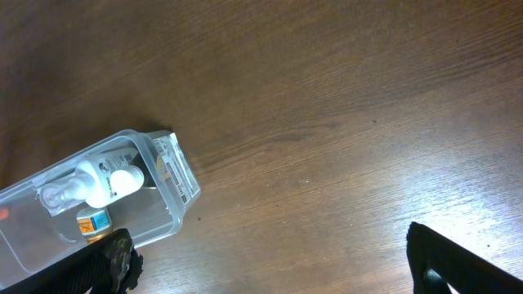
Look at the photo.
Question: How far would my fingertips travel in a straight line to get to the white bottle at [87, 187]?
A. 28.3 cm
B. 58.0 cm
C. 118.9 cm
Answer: A.

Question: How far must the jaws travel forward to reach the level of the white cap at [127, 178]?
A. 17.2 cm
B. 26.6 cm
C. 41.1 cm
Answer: A.

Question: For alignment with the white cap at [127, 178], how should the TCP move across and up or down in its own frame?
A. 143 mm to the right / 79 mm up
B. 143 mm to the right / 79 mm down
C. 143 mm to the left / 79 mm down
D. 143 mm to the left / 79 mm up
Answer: C.

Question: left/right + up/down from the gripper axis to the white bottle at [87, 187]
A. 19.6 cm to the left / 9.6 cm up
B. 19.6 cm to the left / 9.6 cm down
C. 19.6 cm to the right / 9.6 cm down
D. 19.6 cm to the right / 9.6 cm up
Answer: B.

